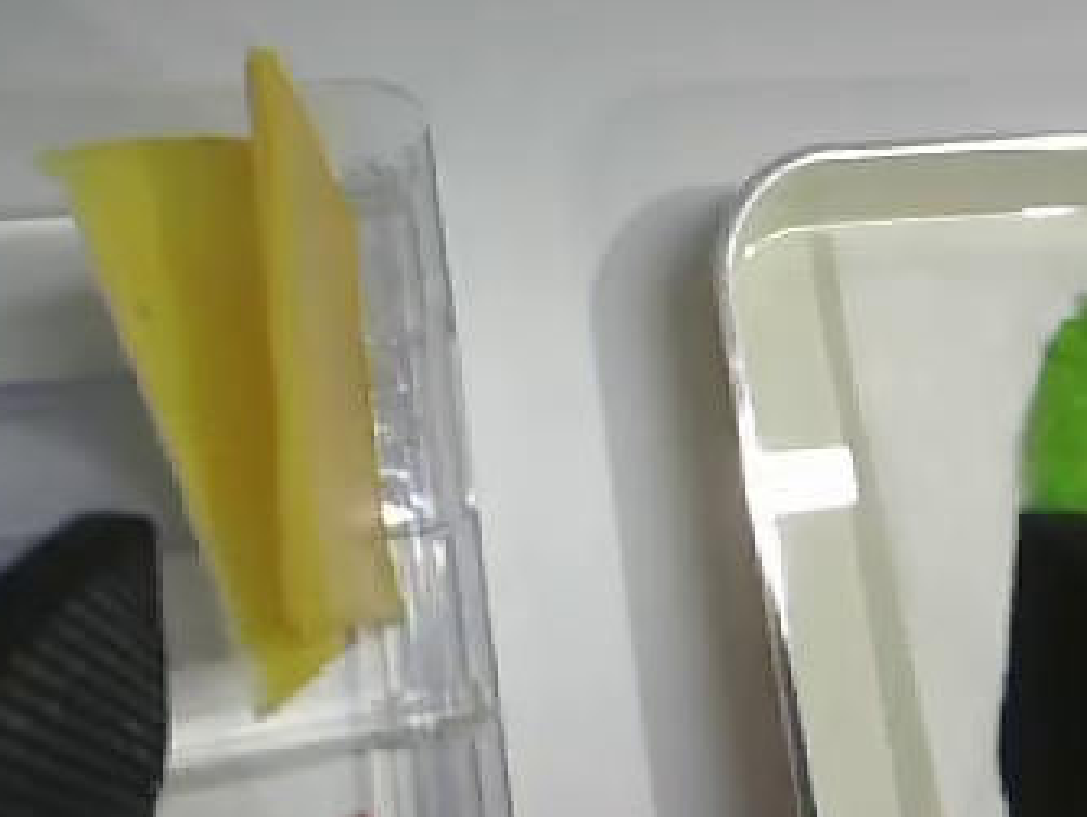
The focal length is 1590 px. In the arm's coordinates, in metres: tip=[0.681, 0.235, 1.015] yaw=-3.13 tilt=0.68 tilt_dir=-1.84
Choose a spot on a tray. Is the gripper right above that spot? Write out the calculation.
Tray: at (899, 281)
Where the gripper would land: (363, 677)
Error right in the image ≈ 0.112 m
Error up in the image ≈ 0.081 m
Image right, in the arm's axes = (cos(yaw), sin(yaw)) = (cos(-3.13), sin(-3.13)) = (-1.000, -0.012)
Image up, in the arm's axes = (-sin(yaw), cos(yaw)) = (0.012, -1.000)
Move = error right · image right + error up · image up = 0.112 · (-1.000, -0.012) + 0.081 · (0.012, -1.000) = (-0.111, -0.082) m
Goal = tip + move = (0.681, 0.235) + (-0.111, -0.082) = (0.570, 0.153) m
Distance to move = √((-0.111)² + (-0.082)²) = 0.138 m
Lined up (within 0.02 m)? 0.138 ≥ 0.02, so no
